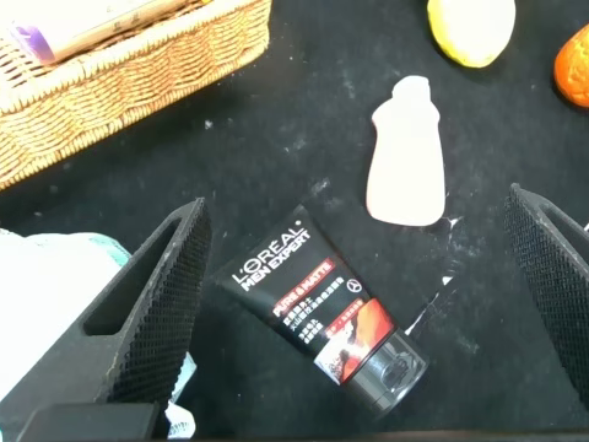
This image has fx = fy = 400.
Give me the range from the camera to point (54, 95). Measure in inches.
Its depth is about 8.2 inches.

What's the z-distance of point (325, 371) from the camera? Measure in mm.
Roughly 220 millimetres.

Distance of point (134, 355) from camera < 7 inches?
Yes

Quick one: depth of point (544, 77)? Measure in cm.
Somewhere near 35.4 centimetres.

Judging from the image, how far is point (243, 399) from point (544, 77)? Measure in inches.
Around 14.8 inches.

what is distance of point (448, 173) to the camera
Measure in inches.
11.9 inches or so.

